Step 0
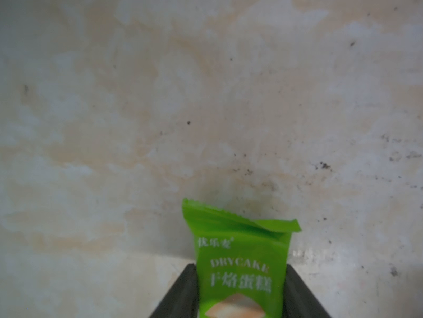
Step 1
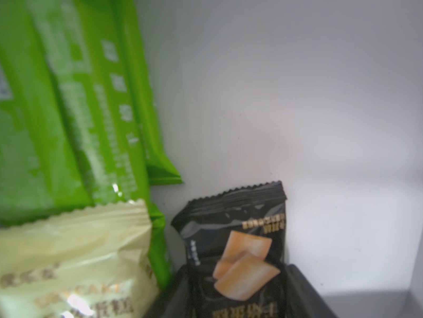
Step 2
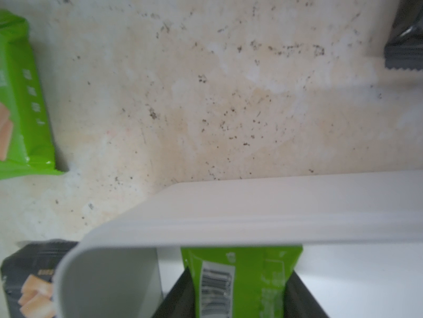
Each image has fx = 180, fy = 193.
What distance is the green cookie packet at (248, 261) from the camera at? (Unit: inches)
~2.6 inches
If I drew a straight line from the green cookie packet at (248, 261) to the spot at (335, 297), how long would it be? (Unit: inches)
~2.9 inches
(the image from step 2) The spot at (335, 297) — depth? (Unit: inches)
~3.7 inches
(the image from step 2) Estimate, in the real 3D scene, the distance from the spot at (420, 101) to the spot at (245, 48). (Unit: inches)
~3.4 inches
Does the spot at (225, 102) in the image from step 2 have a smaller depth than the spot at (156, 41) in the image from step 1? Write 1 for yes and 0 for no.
0
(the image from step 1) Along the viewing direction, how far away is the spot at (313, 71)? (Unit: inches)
~2.7 inches
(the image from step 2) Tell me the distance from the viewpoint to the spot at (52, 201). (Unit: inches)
~5.5 inches
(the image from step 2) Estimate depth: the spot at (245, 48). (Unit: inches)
~3.6 inches
